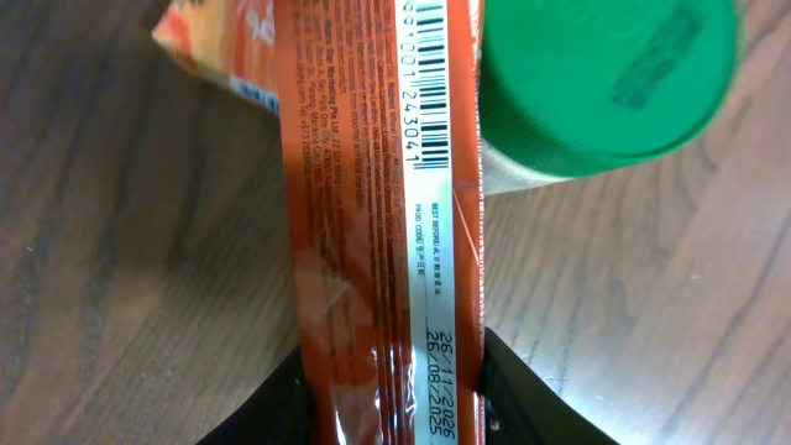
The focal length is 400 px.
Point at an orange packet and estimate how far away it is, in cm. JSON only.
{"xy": [377, 61], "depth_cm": 7.2}
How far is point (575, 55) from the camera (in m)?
0.089
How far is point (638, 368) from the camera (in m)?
0.184
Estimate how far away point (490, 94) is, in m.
0.092
